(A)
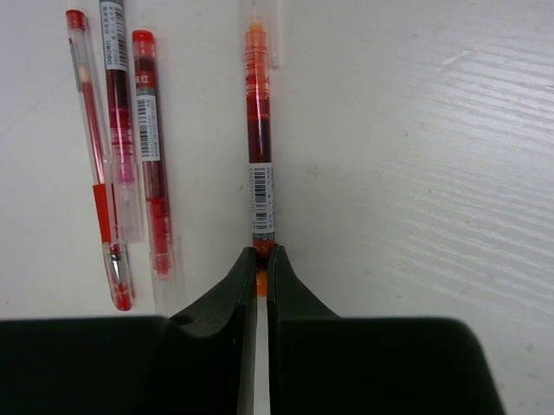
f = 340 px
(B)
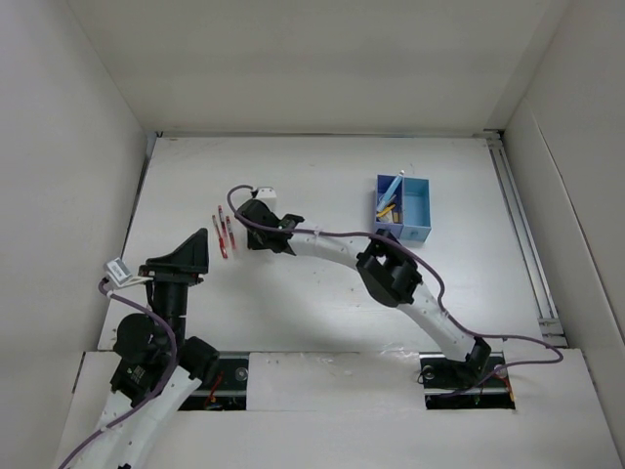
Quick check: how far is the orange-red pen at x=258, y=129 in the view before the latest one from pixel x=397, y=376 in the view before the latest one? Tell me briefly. Estimated: 120 millimeters.
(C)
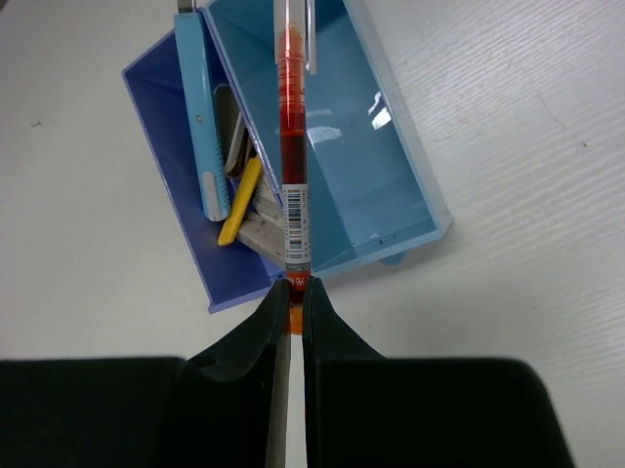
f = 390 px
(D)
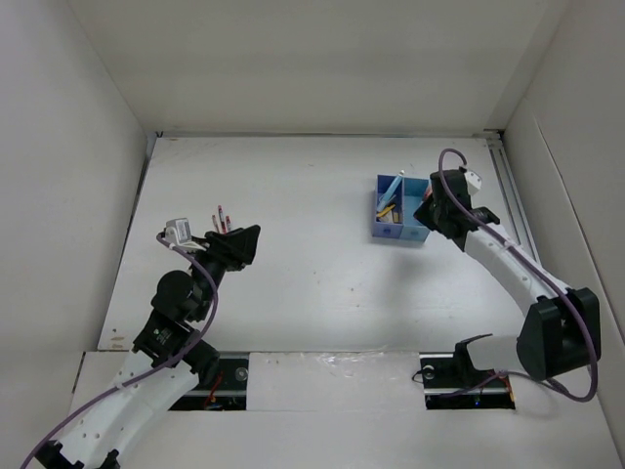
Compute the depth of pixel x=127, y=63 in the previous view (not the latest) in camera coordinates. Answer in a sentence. It's 337 millimeters away.
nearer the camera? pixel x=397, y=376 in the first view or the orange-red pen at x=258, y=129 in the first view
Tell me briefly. Pixel x=397, y=376 in the first view, it seems.
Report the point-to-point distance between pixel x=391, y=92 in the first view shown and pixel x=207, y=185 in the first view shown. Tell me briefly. Just about 88 millimeters.
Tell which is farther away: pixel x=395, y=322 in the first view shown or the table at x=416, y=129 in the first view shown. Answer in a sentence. It would be the table at x=416, y=129 in the first view shown.
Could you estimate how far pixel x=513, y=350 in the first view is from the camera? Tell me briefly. 128 millimeters or so.
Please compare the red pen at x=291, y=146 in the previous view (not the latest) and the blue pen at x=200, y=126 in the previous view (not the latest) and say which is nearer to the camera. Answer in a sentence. I'd say the red pen.
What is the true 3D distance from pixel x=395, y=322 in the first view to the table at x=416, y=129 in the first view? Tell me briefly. Somewhere around 112 millimeters.
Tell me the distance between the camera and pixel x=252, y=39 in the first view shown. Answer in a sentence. That's 136 millimeters.
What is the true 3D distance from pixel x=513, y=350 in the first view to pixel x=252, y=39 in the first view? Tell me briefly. roughly 158 millimeters
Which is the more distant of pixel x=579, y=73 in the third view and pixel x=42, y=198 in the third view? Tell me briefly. Looks like pixel x=42, y=198 in the third view.
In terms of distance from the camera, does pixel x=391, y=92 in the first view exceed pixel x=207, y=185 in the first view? no
